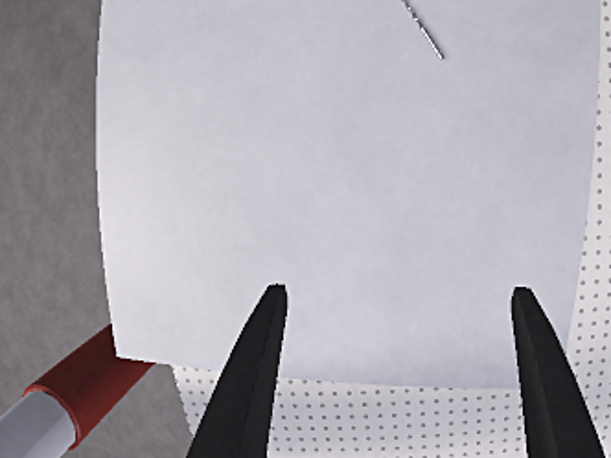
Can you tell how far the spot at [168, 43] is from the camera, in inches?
15.4
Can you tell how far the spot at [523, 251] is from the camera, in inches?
14.5
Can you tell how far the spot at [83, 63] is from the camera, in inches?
45.9
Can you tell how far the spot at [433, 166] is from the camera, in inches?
14.6
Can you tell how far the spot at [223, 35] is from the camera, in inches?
15.0
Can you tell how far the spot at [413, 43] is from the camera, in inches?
13.9
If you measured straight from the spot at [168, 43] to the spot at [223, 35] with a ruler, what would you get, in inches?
2.0
